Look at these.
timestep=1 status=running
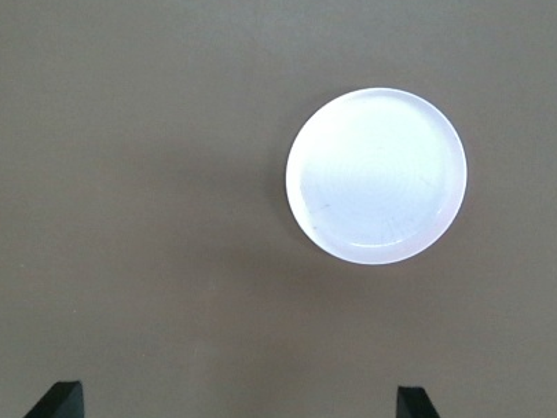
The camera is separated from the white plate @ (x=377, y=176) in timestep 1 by 56.5 centimetres.
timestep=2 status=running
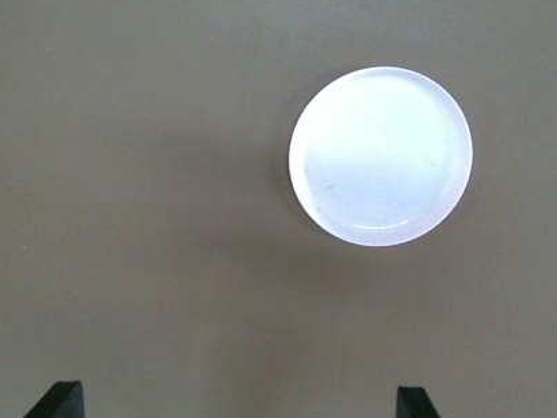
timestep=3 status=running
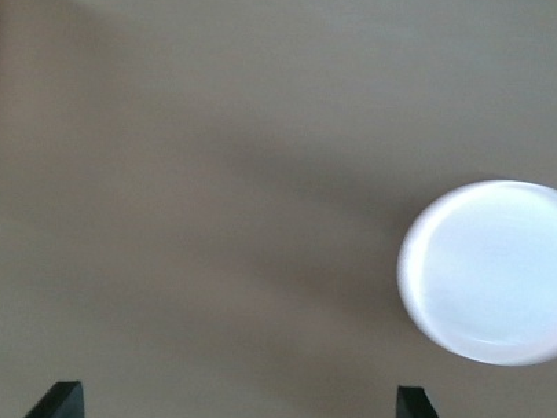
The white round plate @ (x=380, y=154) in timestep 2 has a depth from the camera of 55.6 centimetres.
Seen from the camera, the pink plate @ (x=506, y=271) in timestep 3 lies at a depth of 52.4 centimetres.
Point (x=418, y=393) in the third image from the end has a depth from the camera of 14.1 centimetres.
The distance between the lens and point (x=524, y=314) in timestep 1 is 60.2 centimetres.
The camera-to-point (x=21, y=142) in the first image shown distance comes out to 57.5 centimetres.
